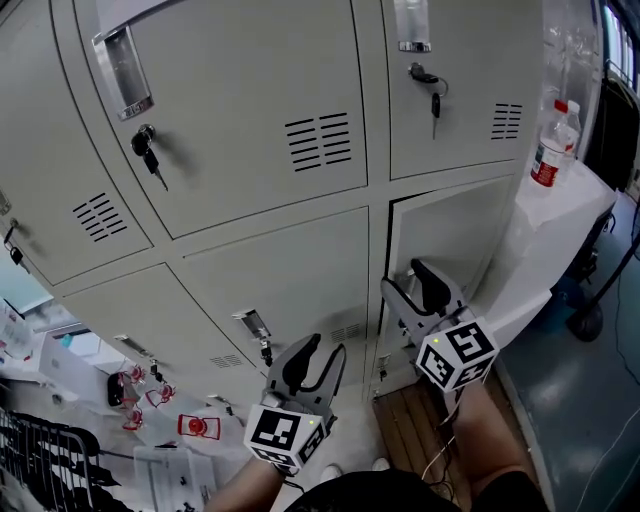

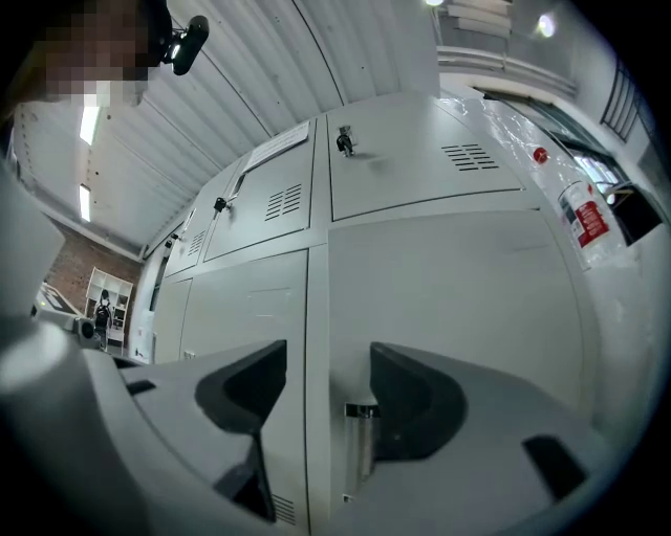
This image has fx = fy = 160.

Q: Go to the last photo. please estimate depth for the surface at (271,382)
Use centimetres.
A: 7.1 cm
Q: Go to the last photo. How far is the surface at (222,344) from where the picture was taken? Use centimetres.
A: 18.6 cm
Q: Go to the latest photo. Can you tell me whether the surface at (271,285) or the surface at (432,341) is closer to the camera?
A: the surface at (432,341)
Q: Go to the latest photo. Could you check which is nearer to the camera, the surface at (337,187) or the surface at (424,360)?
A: the surface at (424,360)
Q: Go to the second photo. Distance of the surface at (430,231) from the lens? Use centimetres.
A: 13.9 cm
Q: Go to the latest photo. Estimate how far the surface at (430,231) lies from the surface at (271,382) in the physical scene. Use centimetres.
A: 17.7 cm
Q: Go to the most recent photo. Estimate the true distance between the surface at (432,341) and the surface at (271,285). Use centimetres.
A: 17.8 cm
